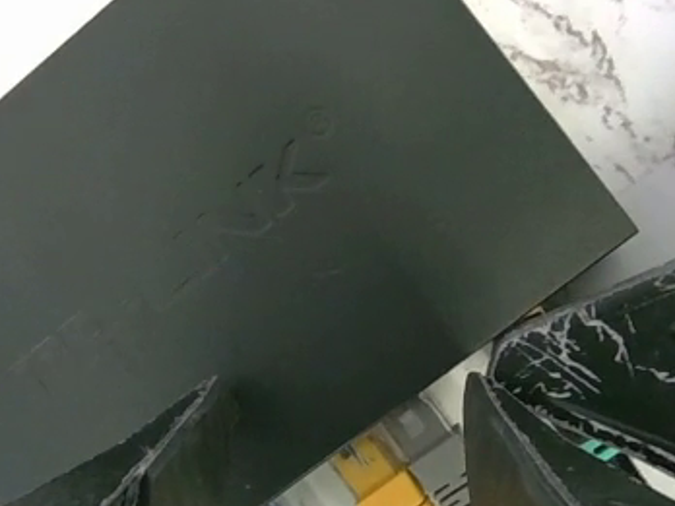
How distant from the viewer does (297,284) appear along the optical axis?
15.0cm

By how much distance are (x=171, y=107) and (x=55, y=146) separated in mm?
26

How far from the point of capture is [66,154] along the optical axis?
15.7 centimetres

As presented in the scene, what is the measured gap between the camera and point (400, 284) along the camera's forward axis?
0.15 metres

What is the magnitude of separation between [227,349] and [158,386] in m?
0.02

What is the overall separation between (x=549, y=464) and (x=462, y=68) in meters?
0.08

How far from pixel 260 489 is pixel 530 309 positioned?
6.4cm

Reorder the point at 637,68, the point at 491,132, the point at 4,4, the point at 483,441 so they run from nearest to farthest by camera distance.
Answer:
the point at 483,441 < the point at 491,132 < the point at 637,68 < the point at 4,4

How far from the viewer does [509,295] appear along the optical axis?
145 millimetres

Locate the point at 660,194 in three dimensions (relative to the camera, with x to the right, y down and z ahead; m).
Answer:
(0.070, -0.013, 0.165)

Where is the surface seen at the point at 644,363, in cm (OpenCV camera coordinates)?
(5.4, 1.9, 13.1)

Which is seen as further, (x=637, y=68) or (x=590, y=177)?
(x=637, y=68)

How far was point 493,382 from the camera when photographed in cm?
13.9

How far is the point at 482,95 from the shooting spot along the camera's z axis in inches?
5.74

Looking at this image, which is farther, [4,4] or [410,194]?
[4,4]

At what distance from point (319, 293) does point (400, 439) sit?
1.50 inches

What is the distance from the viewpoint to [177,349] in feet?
0.50

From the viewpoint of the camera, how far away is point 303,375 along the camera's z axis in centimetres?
15.0

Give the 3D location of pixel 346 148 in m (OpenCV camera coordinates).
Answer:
(0.002, -0.020, 0.149)

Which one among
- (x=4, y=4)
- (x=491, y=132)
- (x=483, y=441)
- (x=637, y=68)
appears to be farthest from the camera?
(x=4, y=4)

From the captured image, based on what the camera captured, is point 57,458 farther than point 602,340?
Yes

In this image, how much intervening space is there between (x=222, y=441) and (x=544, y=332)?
6.2 centimetres

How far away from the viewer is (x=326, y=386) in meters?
0.15
